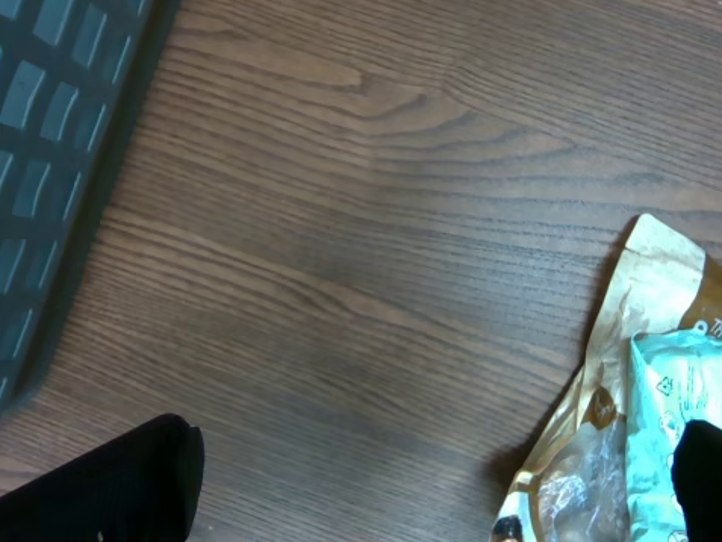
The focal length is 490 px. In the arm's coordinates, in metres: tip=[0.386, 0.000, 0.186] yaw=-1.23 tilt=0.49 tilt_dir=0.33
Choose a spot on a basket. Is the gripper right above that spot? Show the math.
Basket: at (5, 194)
Going straight down, the gripper lands at: (425, 339)
Offset right in the image ≈ -0.175 m
Offset up in the image ≈ 0.067 m
Image right, in the arm's axes = (cos(yaw), sin(yaw)) = (cos(-1.23), sin(-1.23)) = (0.334, -0.942)
Image up, in the arm's axes = (-sin(yaw), cos(yaw)) = (0.942, 0.334)
Move = offset right × image right + offset up × image up = -0.175 × (0.334, -0.942) + 0.067 × (0.942, 0.334) = (0.005, 0.187) m
Target = tip + move = (0.386, 0.000) + (0.005, 0.187) = (0.391, 0.187) m
Length of the move = √(0.005² + 0.187²) = 0.187 m
Lined up (within 0.02 m)? 0.187 ≥ 0.02, so no
